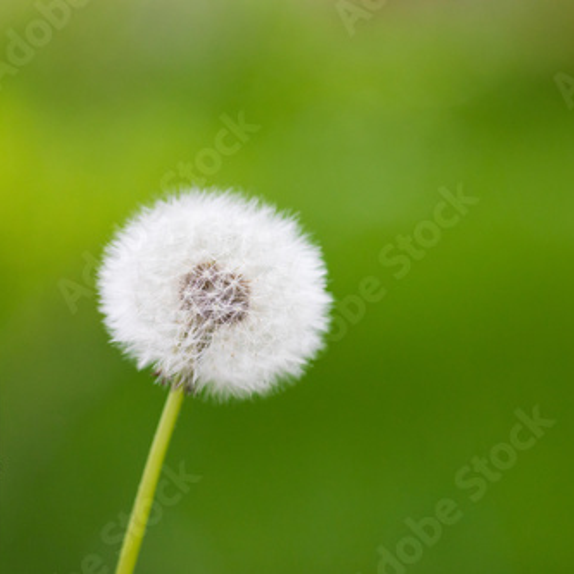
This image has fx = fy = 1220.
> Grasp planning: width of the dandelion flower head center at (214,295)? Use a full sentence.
The real-world width of the dandelion flower head center at (214,295) is close to 1.4 cm.
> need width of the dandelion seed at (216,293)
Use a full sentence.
The width of the dandelion seed at (216,293) is 4.6 cm.
